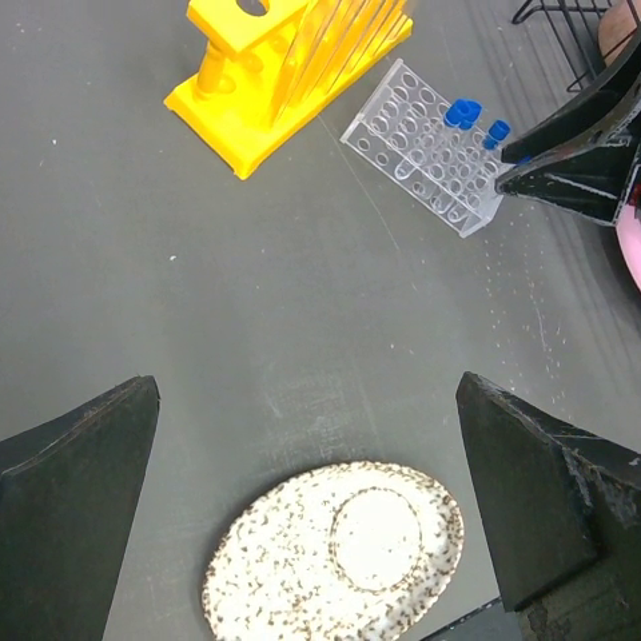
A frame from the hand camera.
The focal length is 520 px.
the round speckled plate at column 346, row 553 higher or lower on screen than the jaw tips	lower
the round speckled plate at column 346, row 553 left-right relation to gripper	right
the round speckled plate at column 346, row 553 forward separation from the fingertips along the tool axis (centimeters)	1.9
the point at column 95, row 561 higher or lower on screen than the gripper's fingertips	lower
